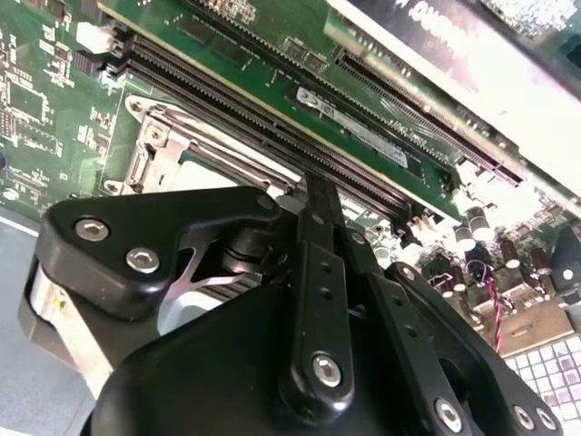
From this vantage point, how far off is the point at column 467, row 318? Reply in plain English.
Approximately 19.0 cm.
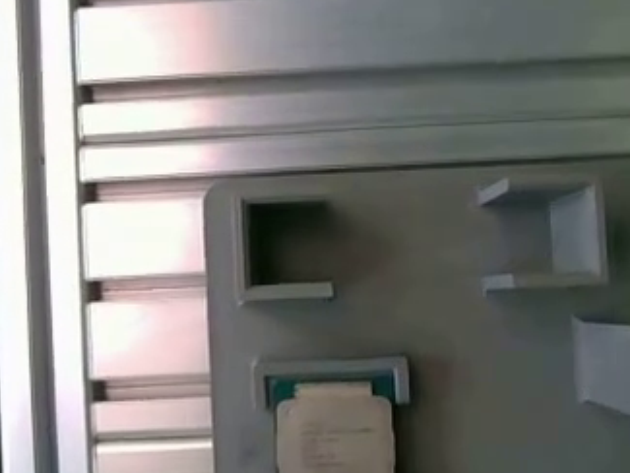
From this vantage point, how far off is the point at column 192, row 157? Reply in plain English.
Approximately 30.9 cm.
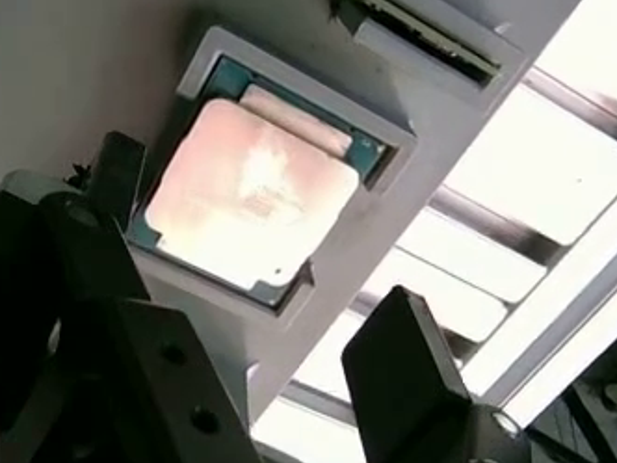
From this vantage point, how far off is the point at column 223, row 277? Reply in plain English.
Approximately 19.5 cm.
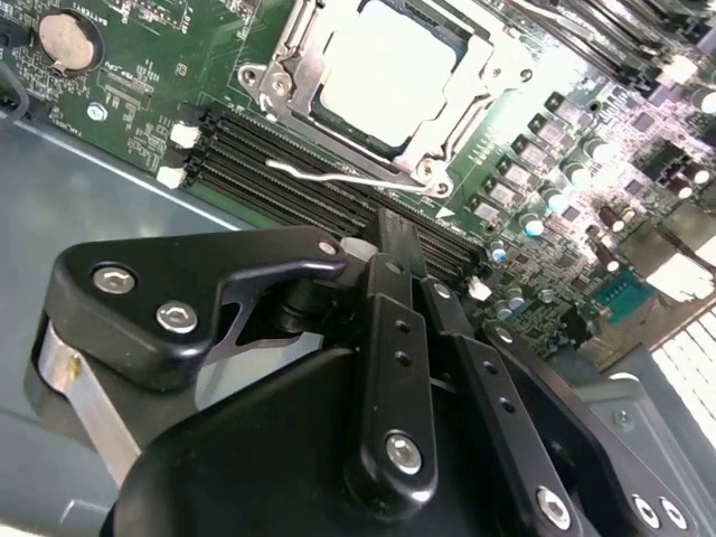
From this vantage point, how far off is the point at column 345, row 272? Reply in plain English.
Approximately 11.6 cm.
